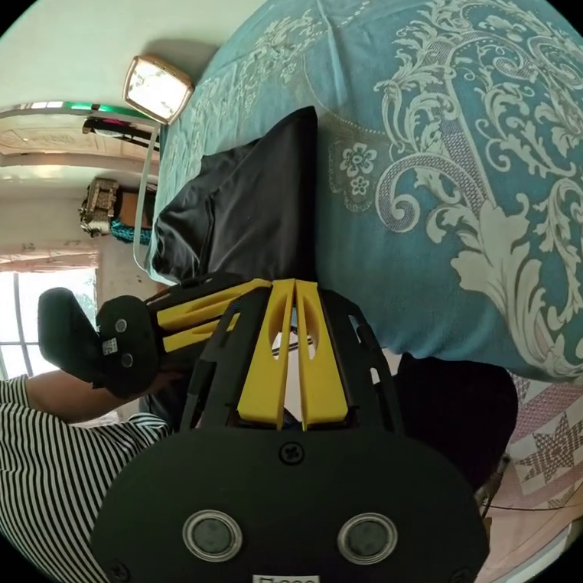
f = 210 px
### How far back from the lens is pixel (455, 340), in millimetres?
178

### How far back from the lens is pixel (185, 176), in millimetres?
796

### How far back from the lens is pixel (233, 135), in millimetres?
495

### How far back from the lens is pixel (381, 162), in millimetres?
225

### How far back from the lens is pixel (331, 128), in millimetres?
272

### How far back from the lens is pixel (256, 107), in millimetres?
414

